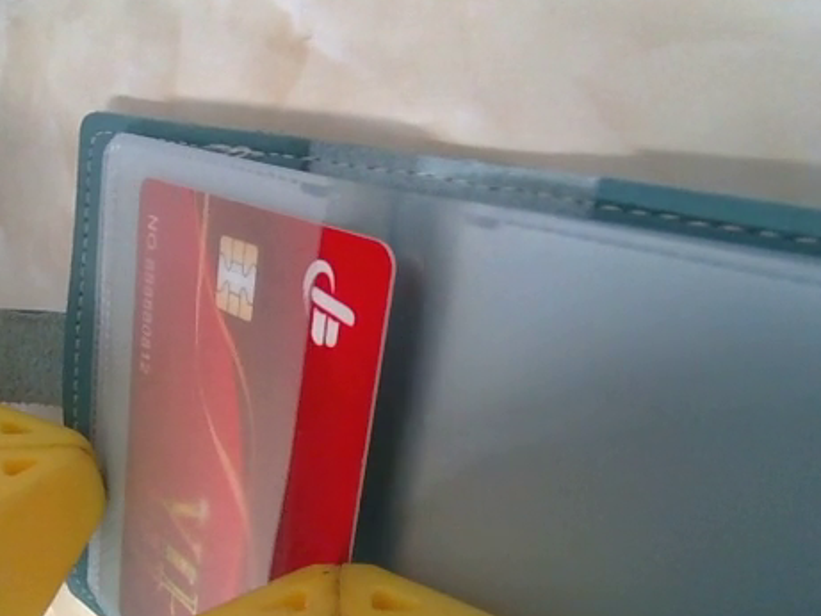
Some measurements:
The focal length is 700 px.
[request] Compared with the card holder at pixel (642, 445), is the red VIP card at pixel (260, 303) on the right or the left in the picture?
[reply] left
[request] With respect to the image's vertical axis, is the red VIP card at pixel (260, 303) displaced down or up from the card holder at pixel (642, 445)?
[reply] up
